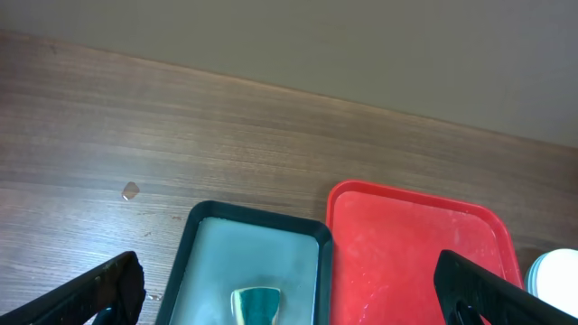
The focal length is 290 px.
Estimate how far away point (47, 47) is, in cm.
50.8
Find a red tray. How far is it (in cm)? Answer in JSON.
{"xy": [394, 225], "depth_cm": 44.7}
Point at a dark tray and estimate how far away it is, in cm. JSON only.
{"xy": [219, 210], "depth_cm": 39.8}
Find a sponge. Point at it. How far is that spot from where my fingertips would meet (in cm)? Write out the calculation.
Where the fingertips would meet: pixel (286, 266), depth ≈ 9.5 cm
Sponge: pixel (256, 301), depth ≈ 33.4 cm
Forward = object depth − fingertip depth = 33.4 − 9.5 = 23.9 cm
Right of the fingertips ≈ -3.7 cm
Down from the fingertips ≈ 12.4 cm
Total distance = √(forward² + right² + down²) = √(23.9² + (-3.7)² + 12.4²) = 27.2 cm
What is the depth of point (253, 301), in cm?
33.4
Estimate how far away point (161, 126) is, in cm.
46.7
